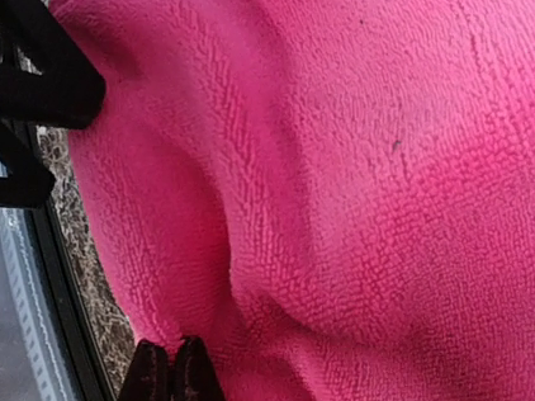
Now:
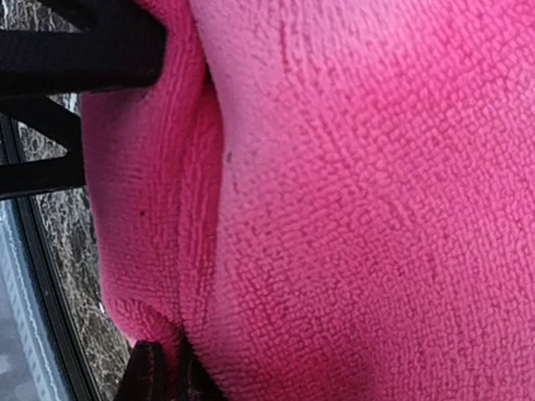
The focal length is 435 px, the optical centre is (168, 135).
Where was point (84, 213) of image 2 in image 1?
hidden
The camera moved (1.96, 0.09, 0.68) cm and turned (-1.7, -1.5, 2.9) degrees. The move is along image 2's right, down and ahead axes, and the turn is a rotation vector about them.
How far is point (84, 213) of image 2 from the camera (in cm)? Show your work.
In image 1: hidden, so can't triangulate
Estimated depth ~ 18.8 cm
